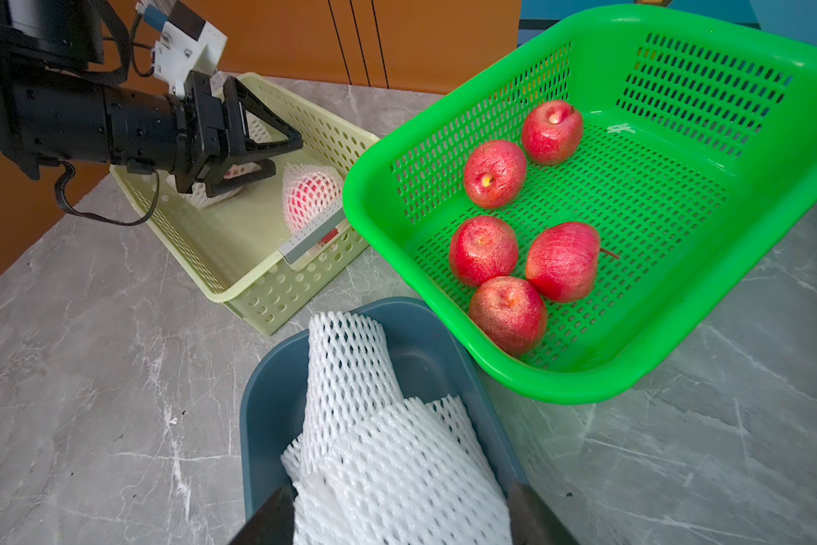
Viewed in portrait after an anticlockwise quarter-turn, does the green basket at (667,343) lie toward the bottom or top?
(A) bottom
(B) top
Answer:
B
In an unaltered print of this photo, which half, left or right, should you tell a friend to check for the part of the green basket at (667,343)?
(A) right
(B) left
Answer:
A
